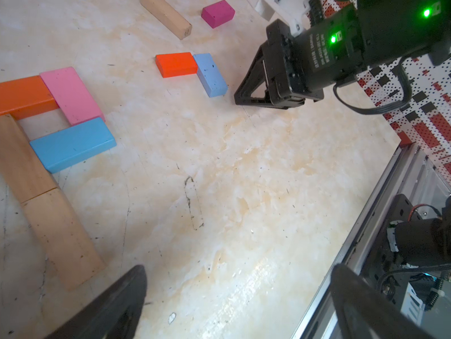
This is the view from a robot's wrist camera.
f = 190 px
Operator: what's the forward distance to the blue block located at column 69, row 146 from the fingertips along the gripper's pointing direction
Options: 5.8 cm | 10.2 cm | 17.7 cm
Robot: 10.2 cm
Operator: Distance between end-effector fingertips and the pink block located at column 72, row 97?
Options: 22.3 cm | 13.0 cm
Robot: 22.3 cm
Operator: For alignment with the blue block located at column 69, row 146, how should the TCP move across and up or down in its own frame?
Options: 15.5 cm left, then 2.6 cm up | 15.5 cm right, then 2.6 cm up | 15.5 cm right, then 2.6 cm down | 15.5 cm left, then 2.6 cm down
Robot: 15.5 cm left, then 2.6 cm up
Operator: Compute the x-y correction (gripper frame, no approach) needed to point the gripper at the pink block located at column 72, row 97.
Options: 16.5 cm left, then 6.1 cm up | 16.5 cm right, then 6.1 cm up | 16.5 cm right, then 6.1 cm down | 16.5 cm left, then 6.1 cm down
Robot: 16.5 cm left, then 6.1 cm up
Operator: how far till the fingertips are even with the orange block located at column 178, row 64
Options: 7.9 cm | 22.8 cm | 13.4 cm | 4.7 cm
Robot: 22.8 cm
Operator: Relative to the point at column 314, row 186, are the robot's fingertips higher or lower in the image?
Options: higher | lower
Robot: lower
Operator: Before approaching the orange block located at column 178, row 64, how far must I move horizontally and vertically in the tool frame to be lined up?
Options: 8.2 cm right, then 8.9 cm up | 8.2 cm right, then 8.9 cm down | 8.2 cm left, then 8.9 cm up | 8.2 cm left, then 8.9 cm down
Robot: 8.2 cm left, then 8.9 cm up
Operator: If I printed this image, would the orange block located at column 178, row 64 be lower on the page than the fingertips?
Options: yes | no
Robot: no
